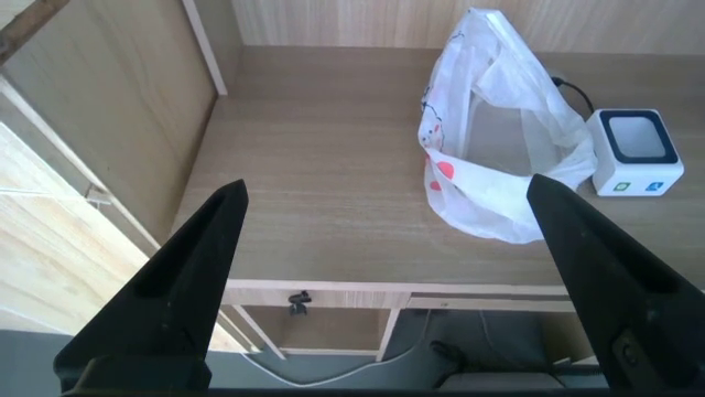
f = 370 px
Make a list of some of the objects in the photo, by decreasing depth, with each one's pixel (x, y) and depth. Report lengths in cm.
1. black cable: [453, 354]; 105.2 cm
2. white plastic bag: [494, 118]; 58.3 cm
3. white square electronic device: [636, 153]; 47.6 cm

